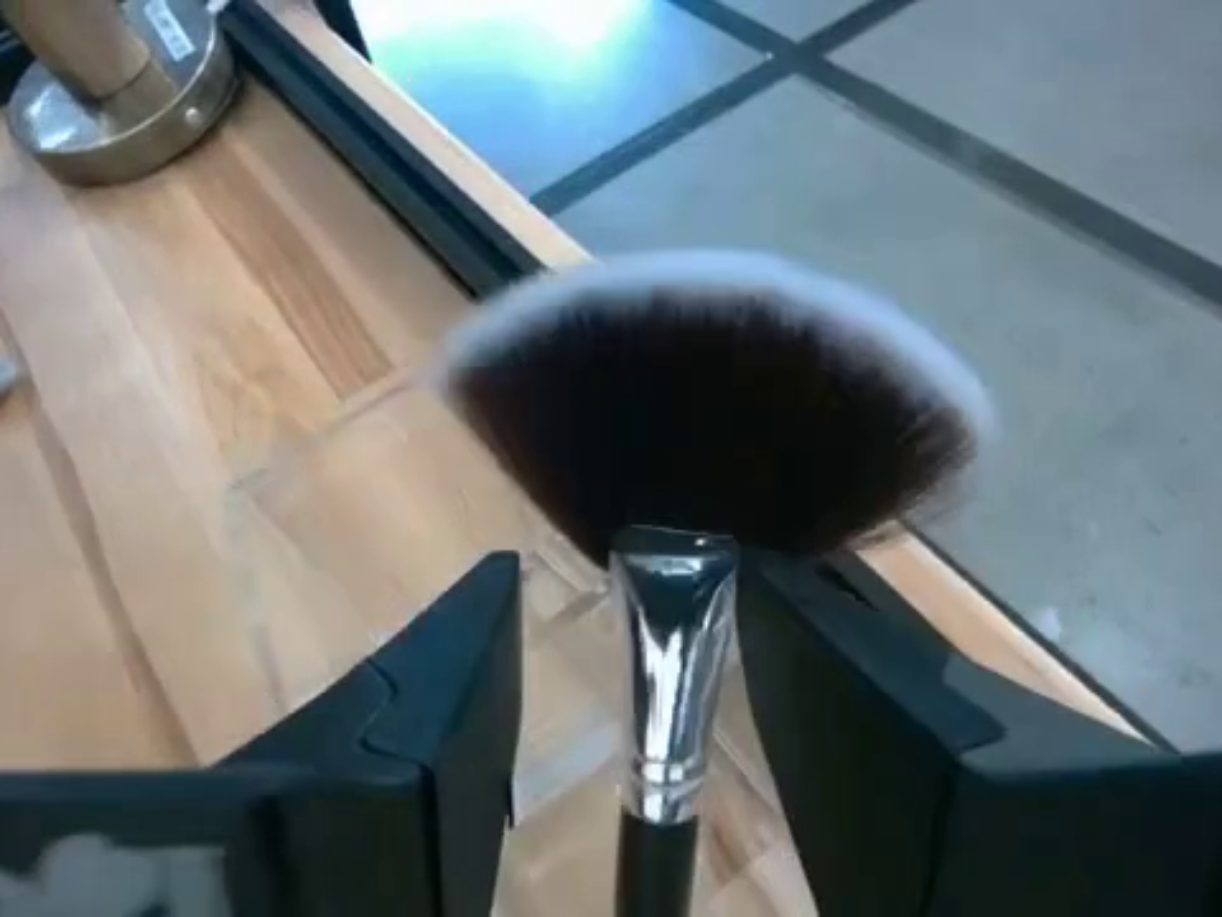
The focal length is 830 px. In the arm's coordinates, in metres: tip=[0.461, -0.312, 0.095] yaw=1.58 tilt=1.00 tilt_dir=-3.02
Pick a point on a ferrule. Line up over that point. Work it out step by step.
Ferrule: pixel (675, 635)
Going straight down, the gripper lands at: (645, 593)
Offset right in the picture ≈ 0.004 m
Offset up in the picture ≈ -0.005 m
Picture right, in the arm's axes = (cos(yaw), sin(yaw)) = (cos(1.58), sin(1.58)) = (-0.009, 1.000)
Picture up, in the arm's axes = (-sin(yaw), cos(yaw)) = (-1.000, -0.009)
Move = offset right · picture right + offset up · picture up = 0.004 · (-0.009, 1.000) + (-0.005) · (-1.000, -0.009) = (0.005, 0.004) m
Goal = tip + move = (0.461, -0.312) + (0.005, 0.004) = (0.466, -0.308) m
Length of the move = √(0.005² + 0.004²) = 0.006 m
Lined up already (within 0.02 m)? 0.006 < 0.02, so yes
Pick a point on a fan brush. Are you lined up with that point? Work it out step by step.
Fan brush: pixel (711, 436)
Going straight down, the gripper lands at: (645, 593)
Offset right in the picture ≈ 0.011 m
Offset up in the picture ≈ 0.015 m
Picture right, in the arm's axes = (cos(yaw), sin(yaw)) = (cos(1.58), sin(1.58)) = (-0.009, 1.000)
Picture up, in the arm's axes = (-sin(yaw), cos(yaw)) = (-1.000, -0.009)
Move = offset right · picture right + offset up · picture up = 0.011 · (-0.009, 1.000) + 0.015 · (-1.000, -0.009) = (-0.015, 0.011) m
Goal = tip + move = (0.461, -0.312) + (-0.015, 0.011) = (0.446, -0.301) m
Length of the move = √((-0.015)² + 0.011²) = 0.019 m
Lined up (within 0.02 m)? 0.019 < 0.02, so yes
